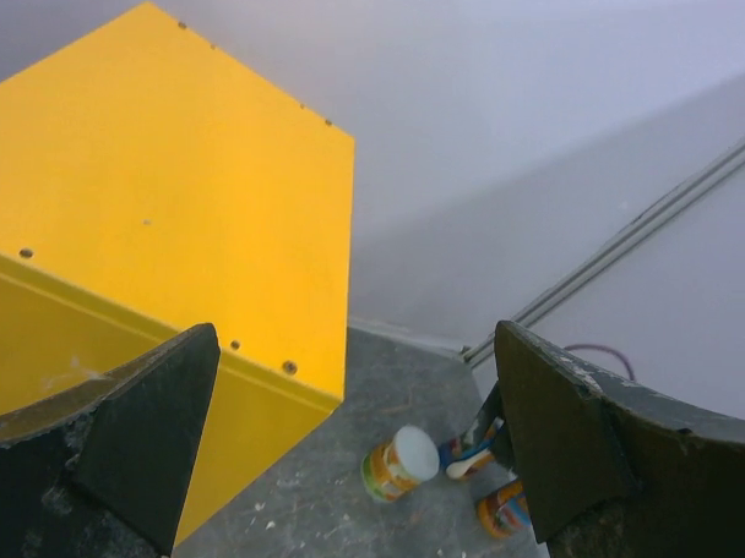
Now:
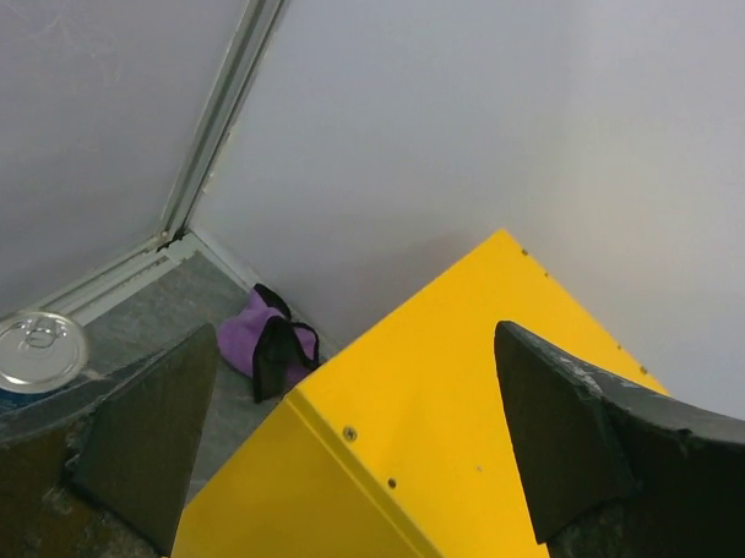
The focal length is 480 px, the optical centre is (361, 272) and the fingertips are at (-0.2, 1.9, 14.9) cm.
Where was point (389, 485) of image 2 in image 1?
[23, 255]
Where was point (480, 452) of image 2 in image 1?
[148, 206]
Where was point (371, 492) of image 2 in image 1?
[4, 271]
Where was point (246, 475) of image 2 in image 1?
out of view
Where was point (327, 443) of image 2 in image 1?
out of view
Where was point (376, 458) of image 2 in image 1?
out of view
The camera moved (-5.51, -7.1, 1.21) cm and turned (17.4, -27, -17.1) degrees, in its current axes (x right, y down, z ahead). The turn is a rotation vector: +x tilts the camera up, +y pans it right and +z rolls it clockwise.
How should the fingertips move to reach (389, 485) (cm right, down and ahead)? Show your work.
In image 1: (23, 255)
Lens distortion: small
Without the rotation = (23, 255) rotated by (-17.4, 27, 17.1) degrees = (285, 341)
Parallax in y = 341 − 485 = -144 px
Pixels from centre = 341 − 272 = 69 px
Depth = (focal length × move down − pixels from centre × move ahead) / parallax = (480 × (-7.1) − 69 × 1.21) / (-144) = (-3408 − 83.49) / (-144) = -3491.49 / (-144) = 24.2 cm
Right of the camera ≈ 1.4 cm
Down from the camera ≈ 10.9 cm
From the fingertips = (right, down, depth) − fingertips = (1.4, 10.9, 24.2) − (-0.2, 1.9, 14.9) = (1.6, 9.0, 9.3) cm
Between the fingers? no
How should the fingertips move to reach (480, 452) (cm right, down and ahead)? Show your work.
In image 1: (148, 206)
Lens distortion: small
Without the rotation = (148, 206) rotated by (-17.4, 27, 17.1) degrees = (391, 331)
Parallax in y = 331 − 452 = -121 px
Pixels from centre = 331 − 272 = 59 px
Depth = (focal length × move down − pixels from centre × move ahead) / parallax = (480 × (-7.1) − 59 × 1.21) / (-121) = (-3408 − 71.39) / (-121) = -3479.39 / (-121) = 28.8 cm
Right of the camera = (x − centre x) × depth / focal length = (480 − 361) × 28.8 / 480 = 7.1 cm
Down from the camera = (y − centre y) × depth / focal length = (452 − 272) × 28.8 / 480 = 10.8 cm
From the fingertips = (right, down, depth) − fingertips = (7.1, 10.8, 28.8) − (-0.2, 1.9, 14.9) = (7.3, 8.9, 13.9) cm
Between the fingers? no
